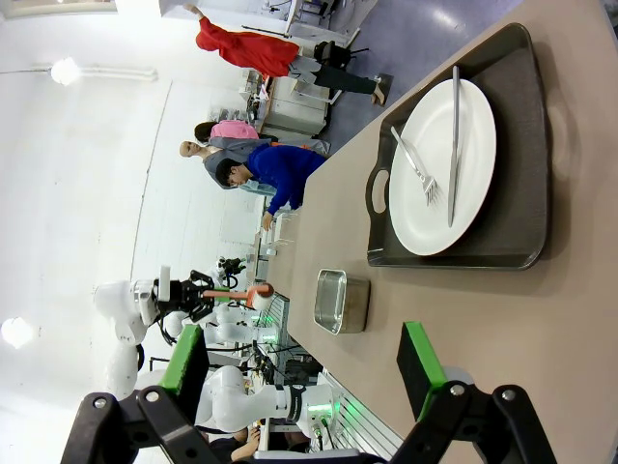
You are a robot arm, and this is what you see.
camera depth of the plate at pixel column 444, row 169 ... 0.47 metres
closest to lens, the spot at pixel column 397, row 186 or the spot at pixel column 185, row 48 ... the spot at pixel column 397, row 186
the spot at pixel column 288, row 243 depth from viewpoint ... 2.39 metres
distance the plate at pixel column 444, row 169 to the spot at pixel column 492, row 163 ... 0.11 metres
